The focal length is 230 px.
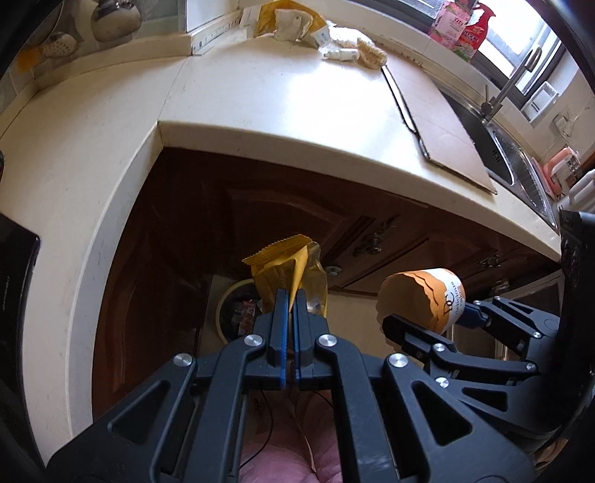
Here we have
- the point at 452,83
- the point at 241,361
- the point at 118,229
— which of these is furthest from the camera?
the point at 452,83

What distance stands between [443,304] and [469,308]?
38mm

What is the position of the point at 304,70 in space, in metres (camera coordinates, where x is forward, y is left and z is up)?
(0.309, -0.020, 0.274)

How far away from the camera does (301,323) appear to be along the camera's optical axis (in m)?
0.096

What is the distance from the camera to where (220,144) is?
0.237 m

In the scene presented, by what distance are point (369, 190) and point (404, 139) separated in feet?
0.336

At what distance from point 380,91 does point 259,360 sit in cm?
44.0

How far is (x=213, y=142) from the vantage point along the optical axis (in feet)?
0.769

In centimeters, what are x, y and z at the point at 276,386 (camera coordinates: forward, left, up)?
(7.0, 0.6, -5.5)

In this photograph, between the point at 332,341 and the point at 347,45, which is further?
the point at 347,45

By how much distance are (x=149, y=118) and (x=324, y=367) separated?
29.3 cm

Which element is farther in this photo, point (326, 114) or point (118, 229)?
point (326, 114)

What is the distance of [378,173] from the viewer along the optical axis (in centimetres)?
25.5

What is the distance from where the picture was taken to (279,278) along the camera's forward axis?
5.54 inches

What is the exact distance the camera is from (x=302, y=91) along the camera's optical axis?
276 mm

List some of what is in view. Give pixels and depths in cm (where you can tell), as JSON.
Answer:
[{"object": "paper cup", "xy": [424, 301]}, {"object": "crumpled golden foil bag", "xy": [288, 269], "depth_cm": 14.1}, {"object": "round trash bin", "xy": [232, 310], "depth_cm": 79.0}, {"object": "sink", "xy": [521, 163]}, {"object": "cream counter", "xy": [279, 97], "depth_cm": 26.0}]

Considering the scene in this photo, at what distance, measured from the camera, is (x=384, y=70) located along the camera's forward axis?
15.14 inches

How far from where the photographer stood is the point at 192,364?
6.7cm
